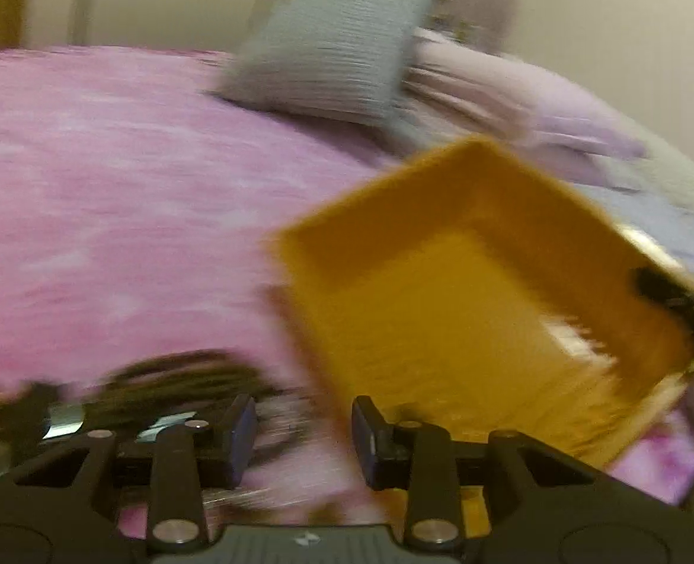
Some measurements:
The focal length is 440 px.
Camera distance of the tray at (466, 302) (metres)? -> 0.313
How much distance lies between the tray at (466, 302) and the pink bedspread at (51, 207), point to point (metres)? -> 0.374
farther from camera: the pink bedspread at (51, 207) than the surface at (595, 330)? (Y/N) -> Y.
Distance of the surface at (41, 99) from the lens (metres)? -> 0.569
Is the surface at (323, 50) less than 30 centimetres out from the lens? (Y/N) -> N.
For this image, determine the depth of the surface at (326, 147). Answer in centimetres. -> 69.1
